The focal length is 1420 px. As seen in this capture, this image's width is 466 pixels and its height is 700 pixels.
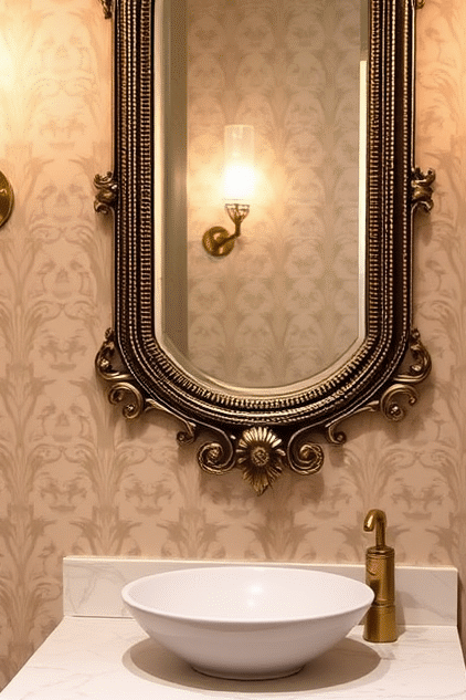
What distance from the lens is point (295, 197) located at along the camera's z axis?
2609 millimetres

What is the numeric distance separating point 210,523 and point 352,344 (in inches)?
16.9

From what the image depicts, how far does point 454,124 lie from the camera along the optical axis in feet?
8.54

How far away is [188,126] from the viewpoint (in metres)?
2.62

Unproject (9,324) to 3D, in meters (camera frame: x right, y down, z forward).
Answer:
(-0.42, -0.05, 2.69)

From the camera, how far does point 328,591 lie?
2518 millimetres

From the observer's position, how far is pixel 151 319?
263 centimetres

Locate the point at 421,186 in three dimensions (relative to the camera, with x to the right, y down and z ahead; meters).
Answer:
(0.34, -0.29, 2.58)

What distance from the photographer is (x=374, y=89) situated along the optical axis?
2582 mm

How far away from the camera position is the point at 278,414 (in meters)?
2.61

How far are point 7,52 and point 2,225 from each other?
0.32 m

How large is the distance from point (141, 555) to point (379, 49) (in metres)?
1.03

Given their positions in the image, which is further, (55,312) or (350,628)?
(55,312)

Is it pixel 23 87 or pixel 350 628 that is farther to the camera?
pixel 23 87

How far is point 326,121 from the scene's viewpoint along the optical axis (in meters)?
2.60

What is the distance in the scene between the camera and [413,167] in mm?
2588

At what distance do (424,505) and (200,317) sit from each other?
541 mm

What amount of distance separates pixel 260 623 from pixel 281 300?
0.71 m

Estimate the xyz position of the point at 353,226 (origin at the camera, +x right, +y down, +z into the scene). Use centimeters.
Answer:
(22, -22, 260)

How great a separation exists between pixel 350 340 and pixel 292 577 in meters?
0.45
